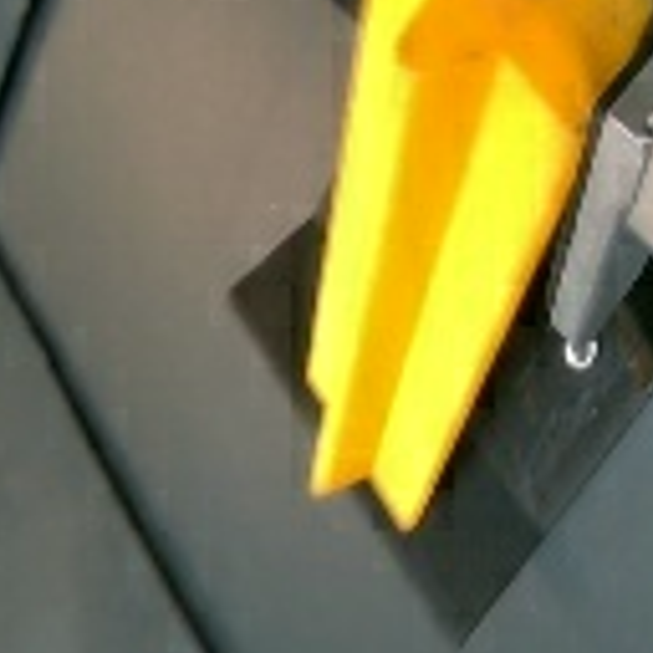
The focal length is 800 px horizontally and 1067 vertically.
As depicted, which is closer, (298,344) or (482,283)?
(482,283)

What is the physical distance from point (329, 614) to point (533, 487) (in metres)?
0.10

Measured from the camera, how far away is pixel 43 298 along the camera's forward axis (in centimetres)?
40.6

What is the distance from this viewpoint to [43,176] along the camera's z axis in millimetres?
396

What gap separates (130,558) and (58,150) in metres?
0.15

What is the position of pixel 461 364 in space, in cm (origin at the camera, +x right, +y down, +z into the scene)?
(3.2, 0.7, 18.6)

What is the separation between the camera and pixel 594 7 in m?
0.14

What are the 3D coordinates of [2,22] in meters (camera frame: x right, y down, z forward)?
(-0.157, -0.111, 0.384)

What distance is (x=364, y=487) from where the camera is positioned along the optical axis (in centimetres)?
26.9

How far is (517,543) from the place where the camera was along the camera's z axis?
0.864ft

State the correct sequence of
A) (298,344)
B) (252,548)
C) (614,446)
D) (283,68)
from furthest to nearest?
(252,548) → (283,68) → (298,344) → (614,446)

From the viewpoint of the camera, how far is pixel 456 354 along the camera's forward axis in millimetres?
186

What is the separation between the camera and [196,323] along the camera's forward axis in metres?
0.35

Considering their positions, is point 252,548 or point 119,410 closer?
point 252,548

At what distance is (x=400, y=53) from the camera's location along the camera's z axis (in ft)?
0.44

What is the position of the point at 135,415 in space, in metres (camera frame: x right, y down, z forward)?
(-0.089, 0.031, 0.378)

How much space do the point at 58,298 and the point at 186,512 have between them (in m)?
0.11

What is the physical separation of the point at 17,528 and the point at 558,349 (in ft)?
0.84

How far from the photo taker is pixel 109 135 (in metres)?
0.37

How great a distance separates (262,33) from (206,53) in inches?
1.18

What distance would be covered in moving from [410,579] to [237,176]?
142mm

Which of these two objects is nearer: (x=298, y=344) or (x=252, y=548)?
(x=298, y=344)

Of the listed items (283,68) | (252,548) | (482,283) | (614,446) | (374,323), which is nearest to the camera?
(482,283)
